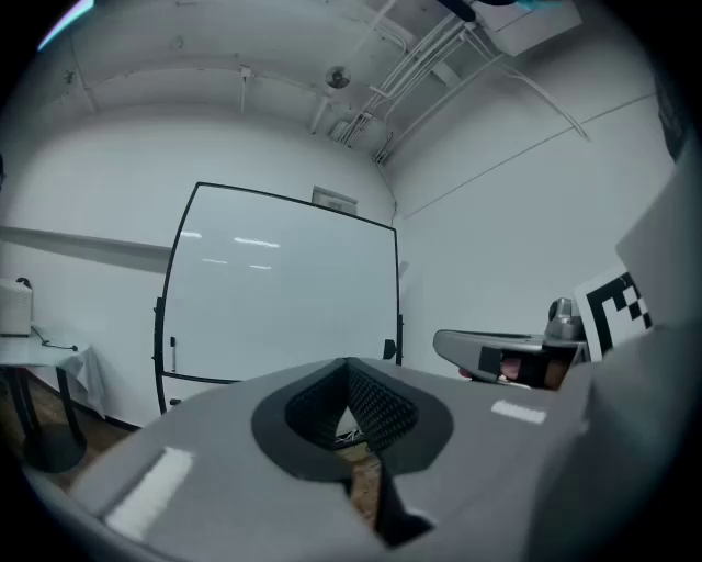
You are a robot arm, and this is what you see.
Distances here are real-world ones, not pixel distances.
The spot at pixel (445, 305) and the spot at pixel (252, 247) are 1284 millimeters apart.
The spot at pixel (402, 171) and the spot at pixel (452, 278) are 1279 millimeters apart.
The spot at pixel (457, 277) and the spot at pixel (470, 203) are 568 millimeters apart.
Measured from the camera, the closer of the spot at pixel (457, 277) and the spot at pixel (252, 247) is the spot at pixel (252, 247).
